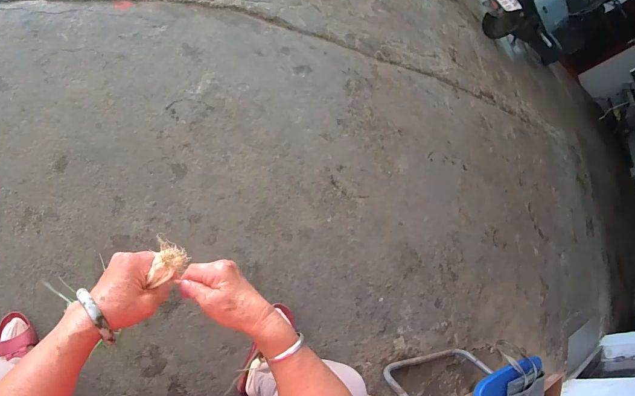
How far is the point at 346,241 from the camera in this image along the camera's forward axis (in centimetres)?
109.1

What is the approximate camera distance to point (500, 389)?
79.4 centimetres

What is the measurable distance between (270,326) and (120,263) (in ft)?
0.605

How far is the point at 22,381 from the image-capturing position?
0.810 feet

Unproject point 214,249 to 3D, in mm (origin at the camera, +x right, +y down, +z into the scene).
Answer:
(-249, 127, 881)

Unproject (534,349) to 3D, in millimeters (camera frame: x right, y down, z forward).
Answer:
(1216, 770, 1638)

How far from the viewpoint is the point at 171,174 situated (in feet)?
2.857

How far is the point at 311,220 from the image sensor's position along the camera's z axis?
1053 mm

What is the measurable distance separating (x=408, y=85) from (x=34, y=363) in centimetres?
152.0

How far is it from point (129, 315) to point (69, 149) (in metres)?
0.611

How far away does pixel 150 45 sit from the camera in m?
0.925

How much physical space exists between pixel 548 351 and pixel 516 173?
103.7 cm

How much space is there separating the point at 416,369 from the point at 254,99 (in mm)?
1016

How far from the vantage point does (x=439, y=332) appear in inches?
48.26

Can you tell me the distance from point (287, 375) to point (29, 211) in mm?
688

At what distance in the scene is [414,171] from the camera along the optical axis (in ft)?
4.377

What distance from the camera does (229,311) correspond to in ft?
1.302

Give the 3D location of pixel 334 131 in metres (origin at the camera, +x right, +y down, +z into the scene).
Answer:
(0.059, -0.212, 1.187)
